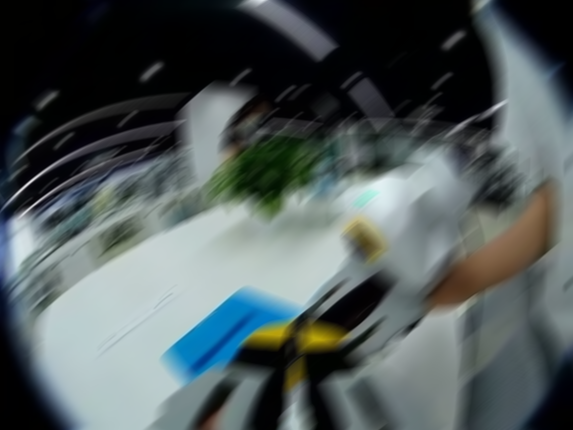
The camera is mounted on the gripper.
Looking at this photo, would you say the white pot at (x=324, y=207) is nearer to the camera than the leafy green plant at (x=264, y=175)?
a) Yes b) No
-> b)
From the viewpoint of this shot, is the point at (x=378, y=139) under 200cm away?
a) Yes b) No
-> b)
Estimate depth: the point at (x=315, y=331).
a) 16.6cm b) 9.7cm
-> b)
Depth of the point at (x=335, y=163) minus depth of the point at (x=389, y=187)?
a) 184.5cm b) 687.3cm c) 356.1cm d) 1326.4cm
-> a)
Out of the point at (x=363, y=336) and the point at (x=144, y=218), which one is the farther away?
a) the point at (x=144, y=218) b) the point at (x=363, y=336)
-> a)
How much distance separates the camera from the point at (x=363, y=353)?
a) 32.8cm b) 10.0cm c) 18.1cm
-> b)
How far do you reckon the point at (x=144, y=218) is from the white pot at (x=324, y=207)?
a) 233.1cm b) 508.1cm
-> a)
